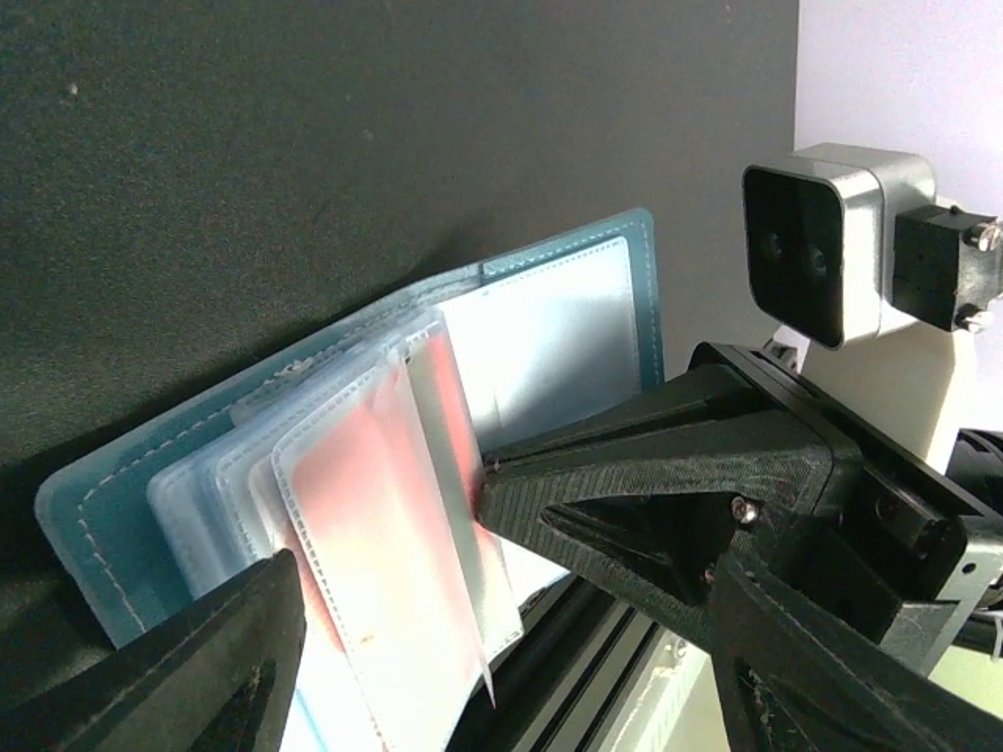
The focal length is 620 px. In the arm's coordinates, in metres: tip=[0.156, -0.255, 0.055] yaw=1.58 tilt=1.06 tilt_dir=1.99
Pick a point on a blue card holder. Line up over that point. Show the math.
Blue card holder: pixel (91, 509)
Going straight down, the gripper lands at: (363, 554)
Gap right in the image: about -0.039 m
Gap up in the image: about 0.015 m
Image right, in the arm's axes = (cos(yaw), sin(yaw)) = (cos(1.58), sin(1.58)) = (-0.009, 1.000)
Image up, in the arm's axes = (-sin(yaw), cos(yaw)) = (-1.000, -0.009)
Move = gap right * image right + gap up * image up = -0.039 * (-0.009, 1.000) + 0.015 * (-1.000, -0.009) = (-0.015, -0.039) m
Goal = tip + move = (0.156, -0.255) + (-0.015, -0.039) = (0.141, -0.294) m
Distance to move = sqrt((-0.015)^2 + (-0.039)^2) = 0.042 m
Lined up before moving (within 0.02 m)? 0.042 >= 0.02, so no
